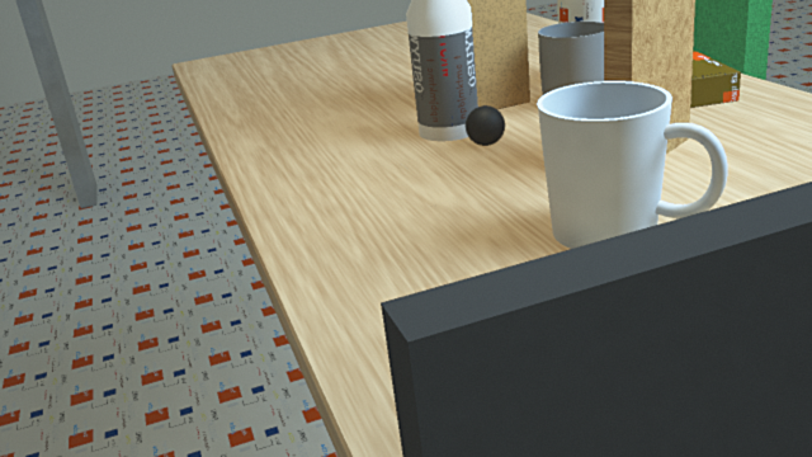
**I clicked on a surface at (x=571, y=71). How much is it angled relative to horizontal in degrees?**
88 deg

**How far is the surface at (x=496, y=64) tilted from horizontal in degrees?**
90 deg

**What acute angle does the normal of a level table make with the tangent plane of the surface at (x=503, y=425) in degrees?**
0 deg

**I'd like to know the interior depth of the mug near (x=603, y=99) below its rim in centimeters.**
10 cm

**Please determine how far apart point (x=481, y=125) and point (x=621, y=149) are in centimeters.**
26 cm

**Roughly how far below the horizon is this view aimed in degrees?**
25 deg

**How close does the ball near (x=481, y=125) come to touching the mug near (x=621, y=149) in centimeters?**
17 cm

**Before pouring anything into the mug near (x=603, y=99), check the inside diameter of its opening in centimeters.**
8 cm

